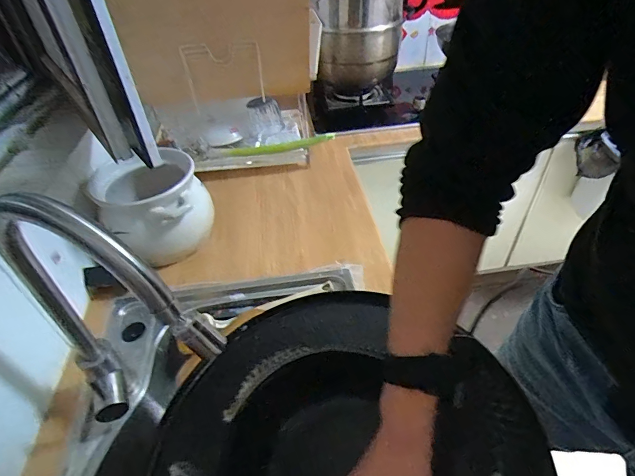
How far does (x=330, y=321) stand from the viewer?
51.8 cm

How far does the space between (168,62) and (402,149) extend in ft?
2.045

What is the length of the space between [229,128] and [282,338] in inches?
25.61

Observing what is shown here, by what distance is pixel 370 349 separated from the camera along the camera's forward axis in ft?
1.557

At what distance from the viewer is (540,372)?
1.776ft

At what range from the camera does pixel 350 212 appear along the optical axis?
2.959 ft

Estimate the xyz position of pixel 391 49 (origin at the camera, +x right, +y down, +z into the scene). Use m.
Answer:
(0.209, -0.531, 1.085)

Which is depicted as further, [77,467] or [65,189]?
[65,189]

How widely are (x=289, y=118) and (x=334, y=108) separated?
0.602ft

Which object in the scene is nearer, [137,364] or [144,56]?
[137,364]

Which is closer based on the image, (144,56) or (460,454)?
(460,454)

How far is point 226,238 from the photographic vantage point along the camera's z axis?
810mm

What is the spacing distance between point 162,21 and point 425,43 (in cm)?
97.7

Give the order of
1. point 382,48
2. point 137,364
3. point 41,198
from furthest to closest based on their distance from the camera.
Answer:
point 382,48 > point 137,364 > point 41,198

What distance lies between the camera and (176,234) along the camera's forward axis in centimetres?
70.5

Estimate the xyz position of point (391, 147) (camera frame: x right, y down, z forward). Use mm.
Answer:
(206, -251, 1066)

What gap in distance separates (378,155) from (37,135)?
77.4cm

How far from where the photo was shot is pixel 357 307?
1.700ft

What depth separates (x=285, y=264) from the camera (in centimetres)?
80.6

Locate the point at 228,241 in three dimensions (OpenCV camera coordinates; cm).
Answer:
(-18.6, 0.7, 80.6)

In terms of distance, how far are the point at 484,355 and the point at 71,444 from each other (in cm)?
54.3

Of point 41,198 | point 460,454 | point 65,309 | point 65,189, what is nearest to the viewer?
point 41,198

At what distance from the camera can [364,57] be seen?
105.0 cm
